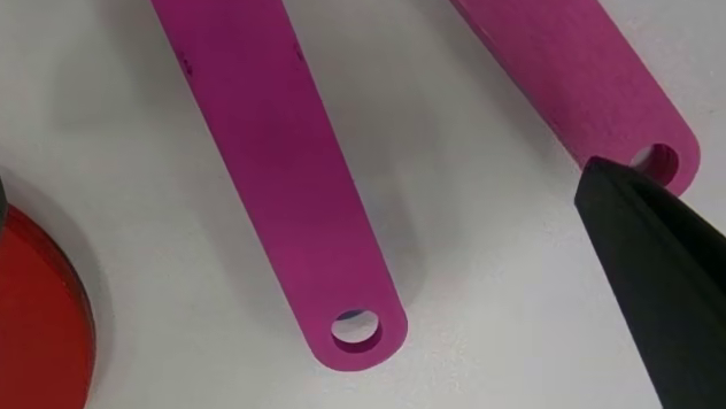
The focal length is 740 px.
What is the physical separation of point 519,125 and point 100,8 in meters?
0.081

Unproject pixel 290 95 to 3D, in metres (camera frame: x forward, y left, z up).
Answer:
(0.125, 0.013, 0.018)

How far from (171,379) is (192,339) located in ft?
0.036

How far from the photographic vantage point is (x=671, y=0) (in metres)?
0.143

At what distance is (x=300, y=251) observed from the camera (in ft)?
0.448

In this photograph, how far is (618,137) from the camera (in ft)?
0.468

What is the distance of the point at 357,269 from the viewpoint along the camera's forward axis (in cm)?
14.0

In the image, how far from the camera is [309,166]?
0.428 ft

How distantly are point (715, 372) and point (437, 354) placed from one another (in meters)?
0.074

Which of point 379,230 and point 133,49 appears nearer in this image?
point 133,49

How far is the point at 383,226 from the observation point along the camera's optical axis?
150mm

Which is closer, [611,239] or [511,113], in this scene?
[611,239]

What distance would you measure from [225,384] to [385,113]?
6.7cm

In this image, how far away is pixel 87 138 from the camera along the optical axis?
0.436ft

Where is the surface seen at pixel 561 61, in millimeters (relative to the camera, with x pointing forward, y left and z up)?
(136, -33, 25)

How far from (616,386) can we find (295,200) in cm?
8.7

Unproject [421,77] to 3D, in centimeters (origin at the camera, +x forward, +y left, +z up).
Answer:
(14.0, -1.0, 2.3)

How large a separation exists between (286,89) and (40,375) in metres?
0.076

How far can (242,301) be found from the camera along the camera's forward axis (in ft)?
0.493

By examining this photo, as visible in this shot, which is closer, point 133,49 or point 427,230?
point 133,49

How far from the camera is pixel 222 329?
0.498 ft
